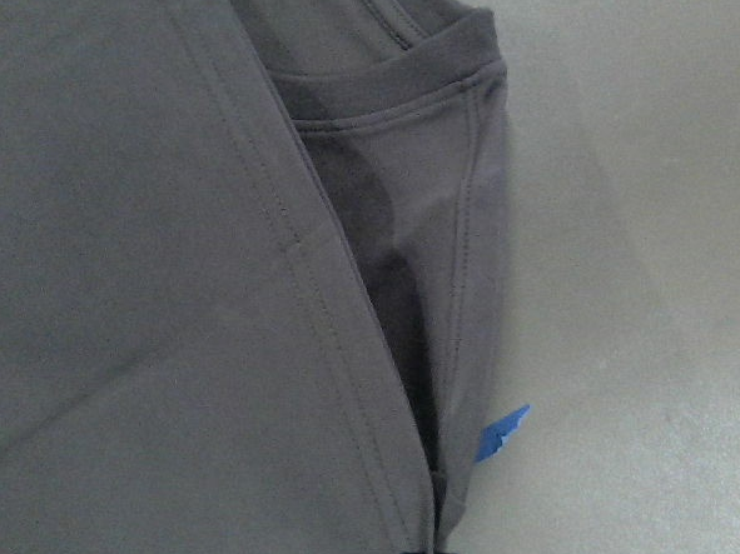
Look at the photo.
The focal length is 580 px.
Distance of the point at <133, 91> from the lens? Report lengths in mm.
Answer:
The depth is 229 millimeters.
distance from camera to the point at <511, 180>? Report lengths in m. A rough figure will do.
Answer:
That's 0.21 meters.
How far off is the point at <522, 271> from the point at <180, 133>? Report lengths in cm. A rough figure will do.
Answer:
Roughly 14 centimeters.
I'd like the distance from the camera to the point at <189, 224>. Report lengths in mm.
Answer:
224 millimeters or so.
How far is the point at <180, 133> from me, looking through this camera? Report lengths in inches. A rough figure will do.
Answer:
It's about 9 inches away.
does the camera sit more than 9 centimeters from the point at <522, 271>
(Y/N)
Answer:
Y
